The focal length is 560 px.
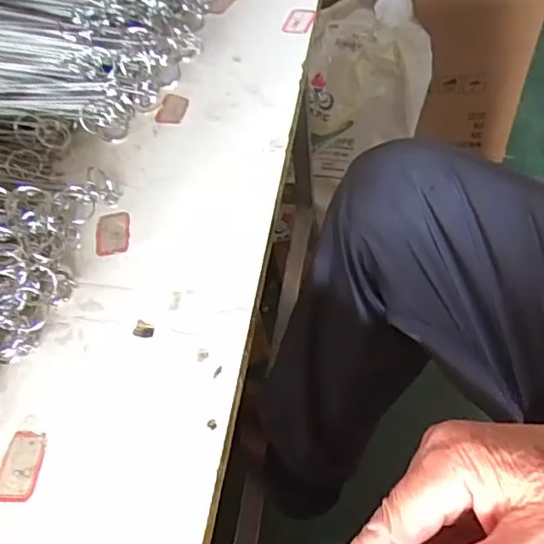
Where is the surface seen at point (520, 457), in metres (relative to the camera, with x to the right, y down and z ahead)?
(0.101, 0.075, 0.229)

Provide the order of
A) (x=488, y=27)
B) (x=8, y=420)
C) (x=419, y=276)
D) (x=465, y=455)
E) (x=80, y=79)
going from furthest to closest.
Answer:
(x=488, y=27), (x=419, y=276), (x=80, y=79), (x=8, y=420), (x=465, y=455)

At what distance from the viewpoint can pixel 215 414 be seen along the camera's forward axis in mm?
303

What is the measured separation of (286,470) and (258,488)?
0.179 ft

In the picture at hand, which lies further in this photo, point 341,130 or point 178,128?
point 341,130

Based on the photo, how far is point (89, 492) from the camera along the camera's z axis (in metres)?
0.288

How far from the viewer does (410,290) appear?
46.7 cm

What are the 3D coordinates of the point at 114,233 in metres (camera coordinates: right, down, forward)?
(-0.107, -0.026, 0.383)

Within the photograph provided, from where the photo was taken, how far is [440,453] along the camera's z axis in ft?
0.783

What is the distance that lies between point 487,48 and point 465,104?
0.128m

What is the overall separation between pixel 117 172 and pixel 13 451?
21.0cm

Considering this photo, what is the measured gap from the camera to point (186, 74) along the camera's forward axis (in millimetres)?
479

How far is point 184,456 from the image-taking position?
0.294 metres

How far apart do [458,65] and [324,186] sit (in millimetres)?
334

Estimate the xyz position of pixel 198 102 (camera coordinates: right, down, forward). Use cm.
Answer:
(-6.0, -13.9, 46.1)

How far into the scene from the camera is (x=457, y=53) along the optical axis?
40.46 inches

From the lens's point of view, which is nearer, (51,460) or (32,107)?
(51,460)

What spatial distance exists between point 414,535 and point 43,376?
21.8cm

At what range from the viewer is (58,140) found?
426 millimetres

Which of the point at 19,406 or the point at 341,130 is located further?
the point at 341,130

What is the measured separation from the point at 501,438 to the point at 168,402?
0.169 m

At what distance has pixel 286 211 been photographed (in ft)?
3.570

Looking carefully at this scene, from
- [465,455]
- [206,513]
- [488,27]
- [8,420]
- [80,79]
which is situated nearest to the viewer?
[465,455]
